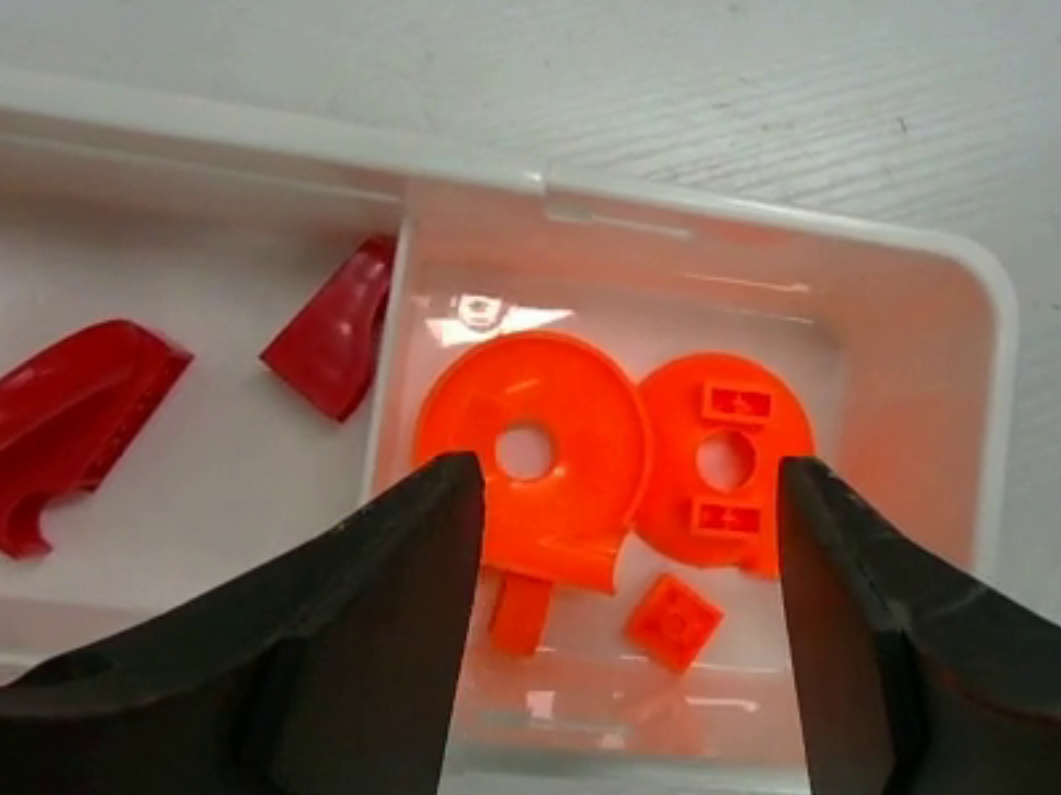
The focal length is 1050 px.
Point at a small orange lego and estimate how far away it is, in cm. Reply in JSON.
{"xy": [673, 622], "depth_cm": 22.6}
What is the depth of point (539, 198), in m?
0.175
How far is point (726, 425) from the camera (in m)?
0.220
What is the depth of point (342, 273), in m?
0.203
